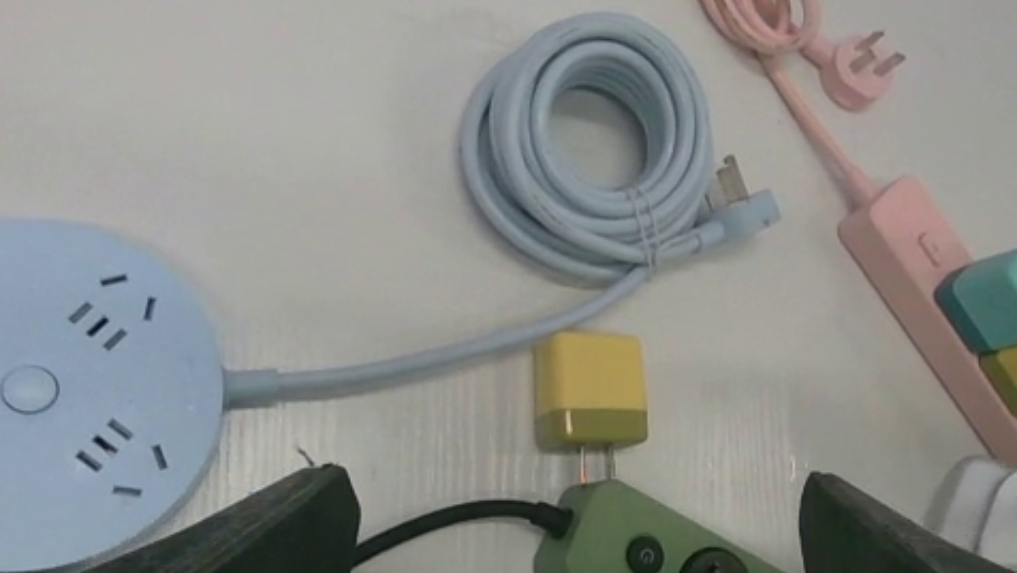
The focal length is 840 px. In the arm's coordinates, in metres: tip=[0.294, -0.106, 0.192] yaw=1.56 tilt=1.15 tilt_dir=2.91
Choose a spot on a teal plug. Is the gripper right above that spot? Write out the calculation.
Teal plug: at (1005, 302)
Spot straight below the gripper: (381, 523)
Error right in the image ≈ 0.273 m
Error up in the image ≈ 0.109 m
Image right, in the arm's axes = (cos(yaw), sin(yaw)) = (cos(1.56), sin(1.56)) = (0.011, 1.000)
Image up, in the arm's axes = (-sin(yaw), cos(yaw)) = (-1.000, 0.011)
Move = error right · image right + error up · image up = 0.273 · (0.011, 1.000) + 0.109 · (-1.000, 0.011) = (-0.106, 0.274) m
Target = tip + move = (0.294, -0.106) + (-0.106, 0.274) = (0.188, 0.168) m
Length of the move = √((-0.106)² + 0.274²) = 0.294 m
Lined up (within 0.02 m)? 0.294 ≥ 0.02, so no
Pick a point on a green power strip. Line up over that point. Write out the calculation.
Green power strip: at (635, 563)
Spot straight below the gripper: (381, 523)
Error right in the image ≈ 0.094 m
Error up in the image ≈ -0.013 m
Image right, in the arm's axes = (cos(yaw), sin(yaw)) = (cos(1.56), sin(1.56)) = (0.011, 1.000)
Image up, in the arm's axes = (-sin(yaw), cos(yaw)) = (-1.000, 0.011)
Move = error right · image right + error up · image up = 0.094 · (0.011, 1.000) + (-0.013) · (-1.000, 0.011) = (0.014, 0.094) m
Target = tip + move = (0.294, -0.106) + (0.014, 0.094) = (0.308, -0.012) m
Length of the move = √(0.014² + 0.094²) = 0.095 m
Lined up to begin with (within 0.02 m)? 0.095 ≥ 0.02, so no
